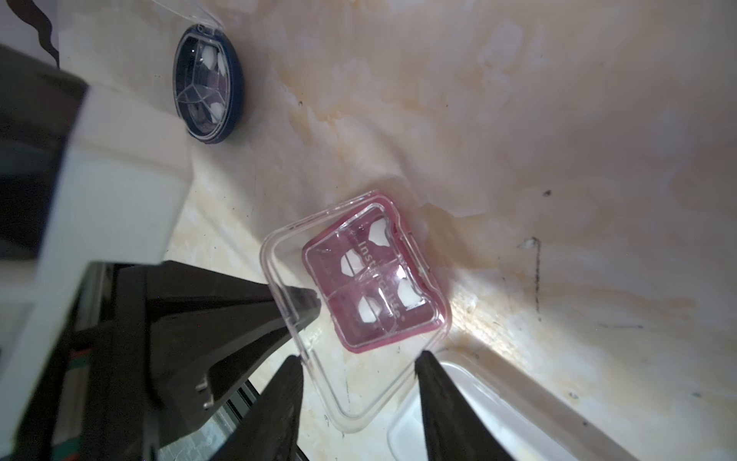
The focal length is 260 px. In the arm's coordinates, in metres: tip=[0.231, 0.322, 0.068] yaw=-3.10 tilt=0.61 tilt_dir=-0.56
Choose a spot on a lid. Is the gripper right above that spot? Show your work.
Lid: pixel (349, 253)
Spot straight below the gripper: (410, 315)
Gap right in the picture ≈ -0.035 m
Gap up in the picture ≈ 0.027 m
Picture right, in the arm's axes = (cos(yaw), sin(yaw)) = (cos(-3.10), sin(-3.10)) = (-0.999, -0.042)
Picture up, in the arm's axes = (-sin(yaw), cos(yaw)) = (0.042, -0.999)
Move = gap right × picture right + gap up × picture up = -0.035 × (-0.999, -0.042) + 0.027 × (0.042, -0.999) = (0.036, -0.026) m
New position = tip + move = (0.231, 0.322) + (0.036, -0.026) = (0.267, 0.296) m
Length of the move = √(0.036² + (-0.026)²) = 0.044 m
Lined up (within 0.02 m)? 0.044 ≥ 0.02, so no
